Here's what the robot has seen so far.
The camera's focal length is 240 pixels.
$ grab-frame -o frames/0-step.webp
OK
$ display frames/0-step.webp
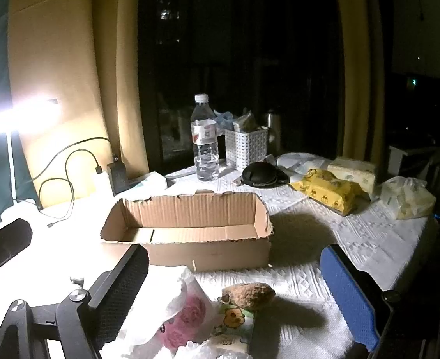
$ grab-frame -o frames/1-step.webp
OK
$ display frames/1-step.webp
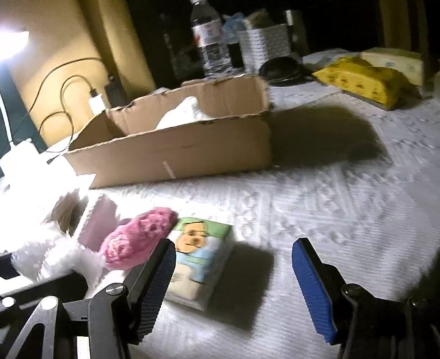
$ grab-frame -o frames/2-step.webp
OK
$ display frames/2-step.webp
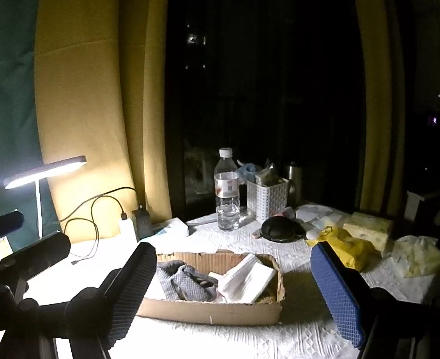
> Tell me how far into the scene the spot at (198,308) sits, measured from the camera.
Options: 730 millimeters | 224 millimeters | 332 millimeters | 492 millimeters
332 millimeters
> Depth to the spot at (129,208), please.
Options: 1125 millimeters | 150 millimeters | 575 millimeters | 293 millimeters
575 millimeters
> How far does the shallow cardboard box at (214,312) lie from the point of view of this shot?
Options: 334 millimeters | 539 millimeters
334 millimeters
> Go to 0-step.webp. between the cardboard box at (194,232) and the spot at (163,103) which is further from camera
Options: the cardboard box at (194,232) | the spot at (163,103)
the spot at (163,103)
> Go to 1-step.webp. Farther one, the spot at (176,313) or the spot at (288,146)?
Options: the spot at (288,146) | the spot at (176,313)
the spot at (288,146)
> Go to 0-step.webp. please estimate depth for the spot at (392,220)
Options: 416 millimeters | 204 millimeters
416 millimeters
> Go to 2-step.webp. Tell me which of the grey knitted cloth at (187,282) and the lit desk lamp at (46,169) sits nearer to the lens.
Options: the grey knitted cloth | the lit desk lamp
the lit desk lamp
